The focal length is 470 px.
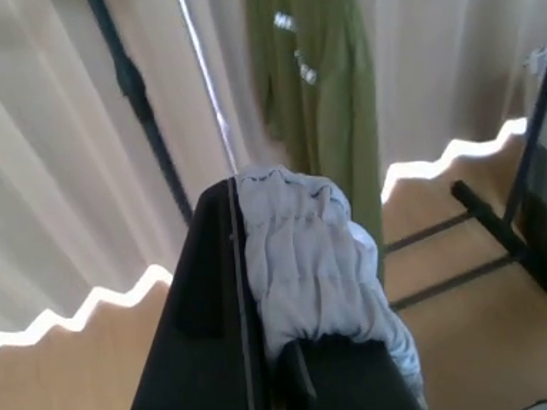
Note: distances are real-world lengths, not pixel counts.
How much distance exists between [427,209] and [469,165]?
0.674 ft

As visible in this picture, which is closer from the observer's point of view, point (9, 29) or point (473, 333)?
point (9, 29)

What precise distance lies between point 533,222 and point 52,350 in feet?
4.370

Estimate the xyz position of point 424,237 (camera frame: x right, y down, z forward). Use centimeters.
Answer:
(40.6, 9.0, 131.9)

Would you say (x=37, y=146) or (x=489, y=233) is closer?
(x=37, y=146)

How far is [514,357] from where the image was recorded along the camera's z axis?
3.593 feet

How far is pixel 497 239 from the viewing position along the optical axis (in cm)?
128.8

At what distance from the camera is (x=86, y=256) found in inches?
44.18

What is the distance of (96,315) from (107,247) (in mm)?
307

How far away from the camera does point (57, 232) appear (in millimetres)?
1034

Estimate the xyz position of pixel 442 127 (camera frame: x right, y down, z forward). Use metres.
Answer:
(0.443, -0.205, 1.301)

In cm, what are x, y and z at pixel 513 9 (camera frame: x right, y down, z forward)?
(53.1, -43.8, 111.7)

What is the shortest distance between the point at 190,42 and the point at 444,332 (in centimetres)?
87.5

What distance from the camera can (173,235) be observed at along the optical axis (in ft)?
3.906

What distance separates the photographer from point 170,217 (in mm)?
1146

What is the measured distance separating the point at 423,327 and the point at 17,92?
3.379 ft

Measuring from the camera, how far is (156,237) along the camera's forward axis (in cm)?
117.2

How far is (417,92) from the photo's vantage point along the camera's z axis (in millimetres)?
1176

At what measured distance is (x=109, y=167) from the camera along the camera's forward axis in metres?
0.969

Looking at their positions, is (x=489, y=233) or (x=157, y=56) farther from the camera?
(x=489, y=233)

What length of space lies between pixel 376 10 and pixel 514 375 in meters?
0.834
